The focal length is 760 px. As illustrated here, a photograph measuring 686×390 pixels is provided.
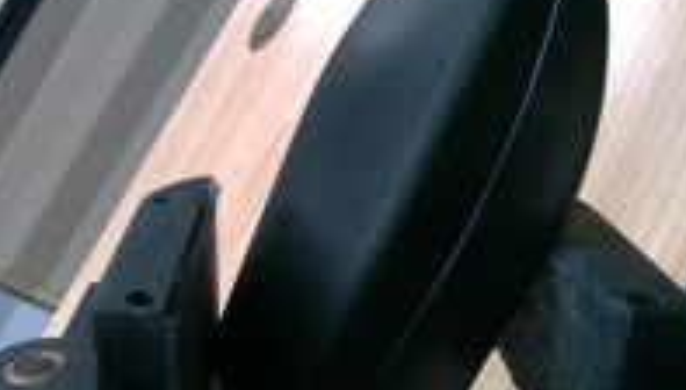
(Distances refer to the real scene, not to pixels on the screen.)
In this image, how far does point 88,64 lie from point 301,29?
43.89 inches

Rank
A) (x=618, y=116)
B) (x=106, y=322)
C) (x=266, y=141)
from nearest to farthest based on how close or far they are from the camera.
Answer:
(x=106, y=322) < (x=618, y=116) < (x=266, y=141)

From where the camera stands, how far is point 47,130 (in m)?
1.413

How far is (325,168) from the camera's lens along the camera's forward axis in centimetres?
8.9

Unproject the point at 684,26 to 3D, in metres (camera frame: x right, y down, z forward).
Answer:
(0.092, -0.046, 0.213)

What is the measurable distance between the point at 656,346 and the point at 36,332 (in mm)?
1525

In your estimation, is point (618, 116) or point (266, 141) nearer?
point (618, 116)

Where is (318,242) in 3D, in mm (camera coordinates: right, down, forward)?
(-3, 5, 84)

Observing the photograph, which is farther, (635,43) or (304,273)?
(635,43)

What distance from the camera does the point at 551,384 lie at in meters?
0.087

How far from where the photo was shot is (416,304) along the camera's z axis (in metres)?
0.078

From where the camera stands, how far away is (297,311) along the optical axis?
83 mm

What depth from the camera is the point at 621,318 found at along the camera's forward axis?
0.073 metres

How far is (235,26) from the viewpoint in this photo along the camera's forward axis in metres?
0.527

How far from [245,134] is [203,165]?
0.041 m

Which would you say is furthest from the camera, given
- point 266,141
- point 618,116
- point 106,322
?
point 266,141

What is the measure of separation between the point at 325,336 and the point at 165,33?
1499 mm

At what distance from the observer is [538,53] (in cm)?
7.6

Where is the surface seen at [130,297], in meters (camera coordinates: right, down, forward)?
(-0.021, 0.010, 0.074)

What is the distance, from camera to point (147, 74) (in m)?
1.496

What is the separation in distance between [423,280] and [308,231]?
0.052ft
